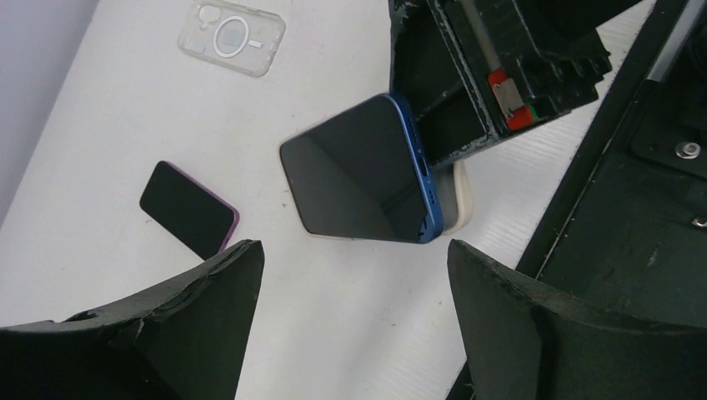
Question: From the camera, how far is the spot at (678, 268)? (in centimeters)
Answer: about 25.1 centimeters

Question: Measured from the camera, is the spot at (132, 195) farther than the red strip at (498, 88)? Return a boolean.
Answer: true

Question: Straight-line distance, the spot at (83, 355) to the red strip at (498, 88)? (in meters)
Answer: about 0.114 meters

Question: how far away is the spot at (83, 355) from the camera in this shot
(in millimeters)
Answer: about 53 millimeters

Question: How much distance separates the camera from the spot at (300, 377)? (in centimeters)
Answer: about 35.2 centimeters

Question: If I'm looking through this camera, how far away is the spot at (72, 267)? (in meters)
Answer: about 0.522 meters

